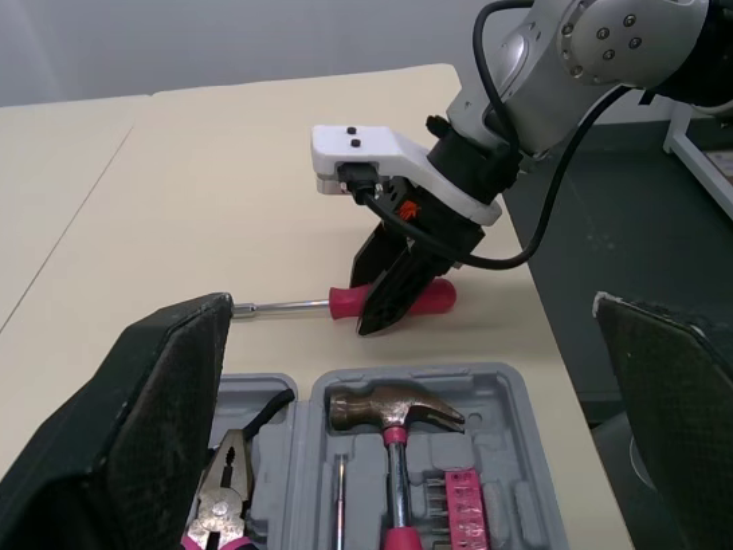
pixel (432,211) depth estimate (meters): 0.296
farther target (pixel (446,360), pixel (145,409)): pixel (446,360)
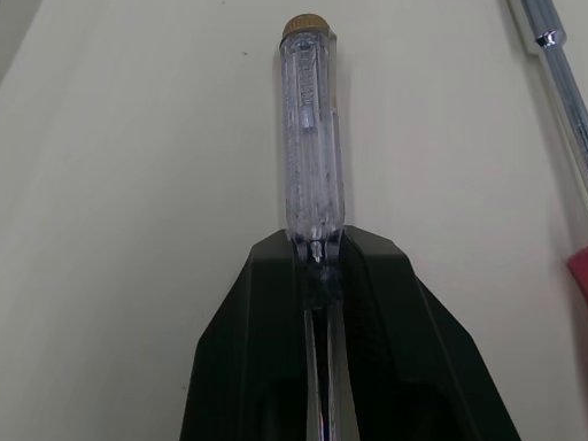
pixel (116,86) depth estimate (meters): 0.119
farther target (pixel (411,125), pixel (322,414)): pixel (411,125)
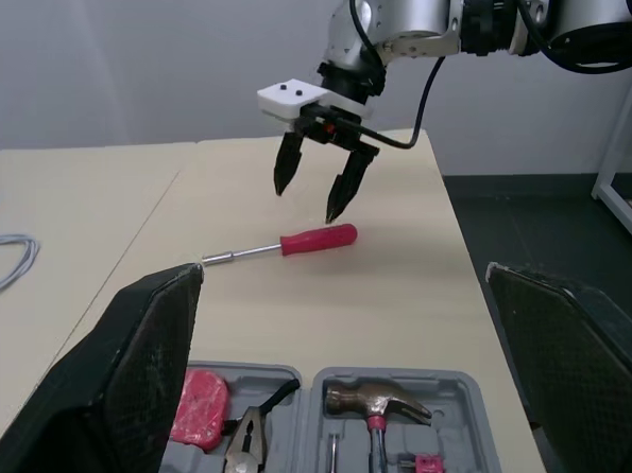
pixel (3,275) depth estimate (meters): 0.472
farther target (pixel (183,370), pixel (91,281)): pixel (91,281)
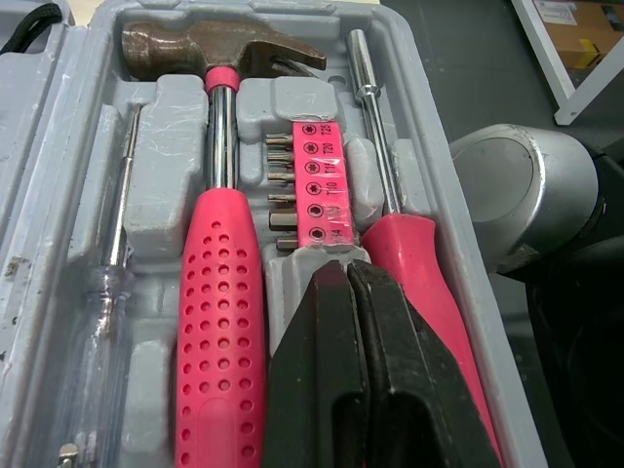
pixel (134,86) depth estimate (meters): 0.130
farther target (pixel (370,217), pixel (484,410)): pixel (370,217)
